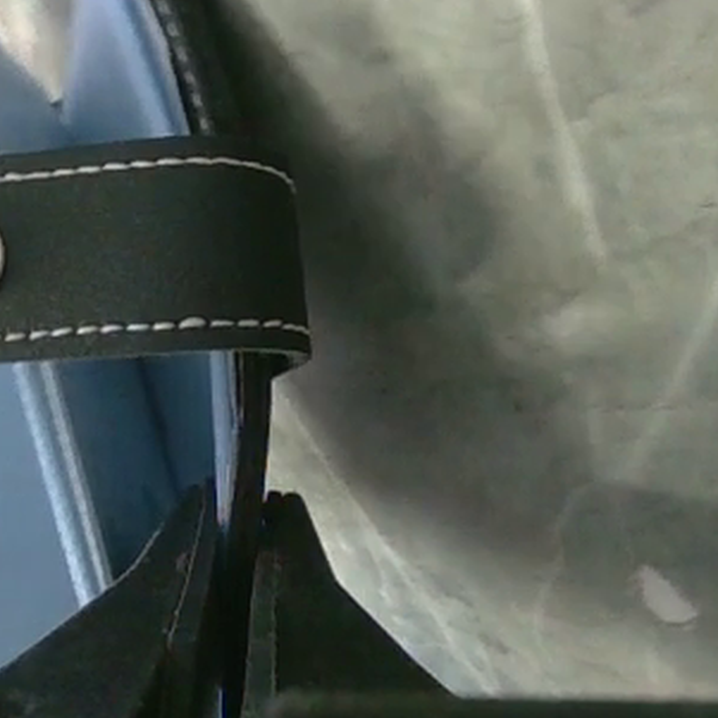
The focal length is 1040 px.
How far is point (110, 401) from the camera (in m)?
0.14
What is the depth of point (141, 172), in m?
0.10
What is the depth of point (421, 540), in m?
0.18
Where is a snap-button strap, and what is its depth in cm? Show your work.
Pixel: (139, 230)
Edge pixels: (103, 146), (103, 356)
Apparent span = 356 − 146 = 210 px
Actual span ≈ 2.1 cm
Depth = focal length × actual span ÷ apparent span = 1040 × 2.1 ÷ 210 = 10.4 cm
